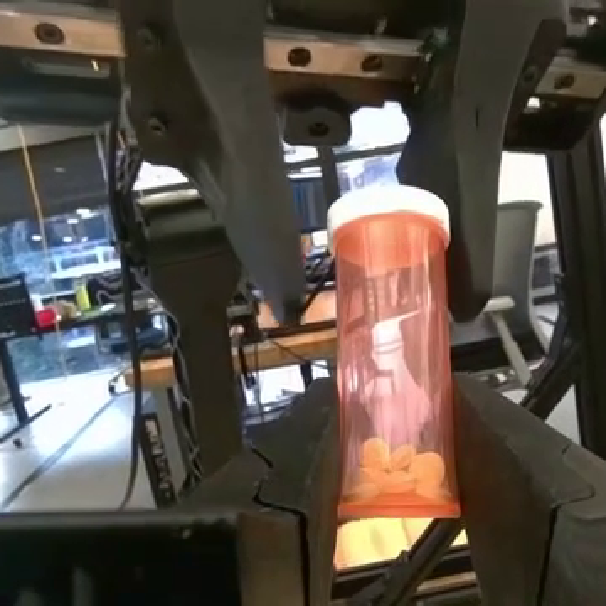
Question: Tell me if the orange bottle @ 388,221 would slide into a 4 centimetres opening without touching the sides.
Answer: Yes.

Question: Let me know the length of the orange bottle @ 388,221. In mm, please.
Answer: 61 millimetres.

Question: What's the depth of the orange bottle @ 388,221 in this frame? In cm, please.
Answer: 10.7 centimetres.

